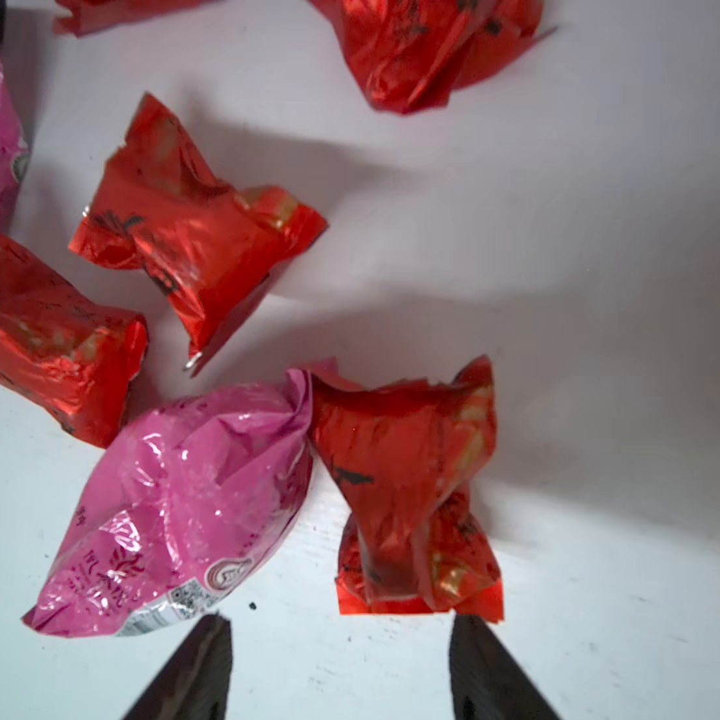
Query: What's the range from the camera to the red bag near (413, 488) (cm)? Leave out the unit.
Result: 11.0
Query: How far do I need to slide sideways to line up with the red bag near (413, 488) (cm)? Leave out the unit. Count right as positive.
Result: +2.0
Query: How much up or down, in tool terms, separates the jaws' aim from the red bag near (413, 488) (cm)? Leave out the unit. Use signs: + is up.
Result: +1.8
